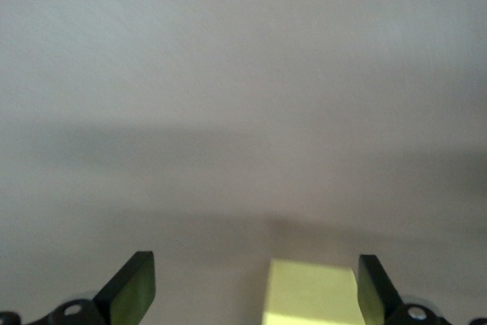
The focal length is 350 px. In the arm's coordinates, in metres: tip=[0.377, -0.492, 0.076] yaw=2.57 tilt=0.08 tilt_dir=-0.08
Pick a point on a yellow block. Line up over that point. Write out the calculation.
Yellow block: pixel (307, 306)
Where the gripper would land: (273, 211)
Gap right in the picture ≈ 0.023 m
Gap up in the picture ≈ -0.042 m
Picture right, in the arm's axes = (cos(yaw), sin(yaw)) = (cos(2.57), sin(2.57)) = (-0.841, 0.541)
Picture up, in the arm's axes = (-sin(yaw), cos(yaw)) = (-0.541, -0.841)
Move = gap right × picture right + gap up × picture up = 0.023 × (-0.841, 0.541) + (-0.042) × (-0.541, -0.841) = (0.003, 0.048) m
New position = tip + move = (0.377, -0.492) + (0.003, 0.048) = (0.380, -0.444) m
Length of the move = √(0.003² + 0.048²) = 0.048 m
Lined up already (within 0.02 m)? 0.048 ≥ 0.02, so no
